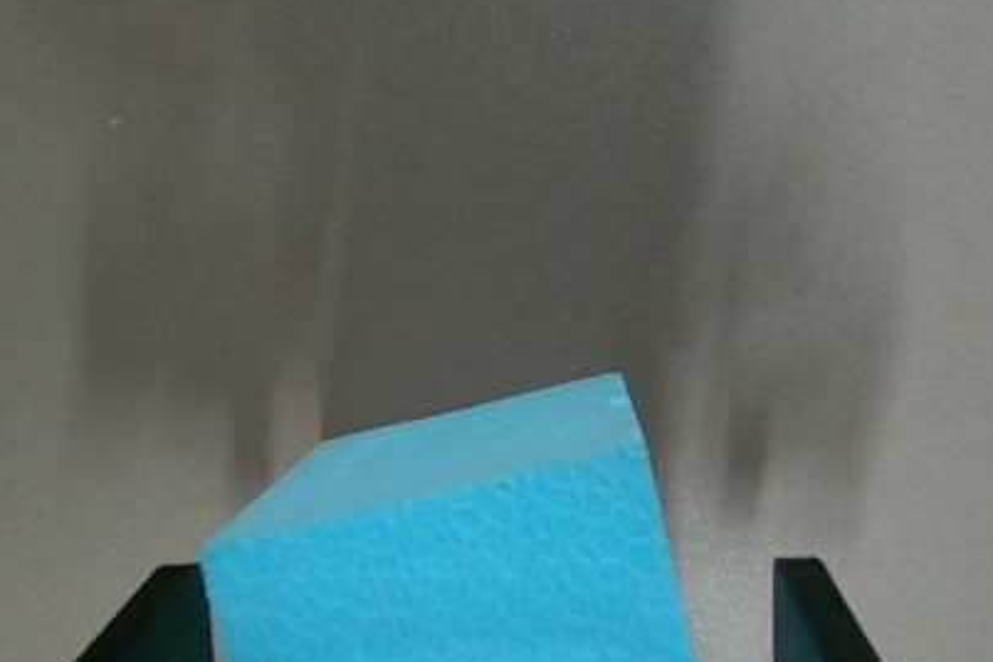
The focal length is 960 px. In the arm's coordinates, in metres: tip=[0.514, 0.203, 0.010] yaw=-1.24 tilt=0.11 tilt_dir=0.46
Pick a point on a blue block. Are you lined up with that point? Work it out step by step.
Blue block: pixel (448, 606)
Where the gripper would land: (493, 574)
Error right in the image ≈ -0.002 m
Error up in the image ≈ 0.013 m (as if seen from straight overhead; perspective puts the point's pixel below the landing spot)
Image right, in the arm's axes = (cos(yaw), sin(yaw)) = (cos(-1.24), sin(-1.24)) = (0.325, -0.946)
Image up, in the arm's axes = (-sin(yaw), cos(yaw)) = (0.946, 0.325)
Move = error right × image right + error up × image up = -0.002 × (0.325, -0.946) + 0.013 × (0.946, 0.325) = (0.012, 0.006) m
New position = tip + move = (0.514, 0.203) + (0.012, 0.006) = (0.526, 0.209) m
Distance to move = √(0.012² + 0.006²) = 0.013 m
Lined up (within 0.02 m)? 0.013 < 0.02, so yes
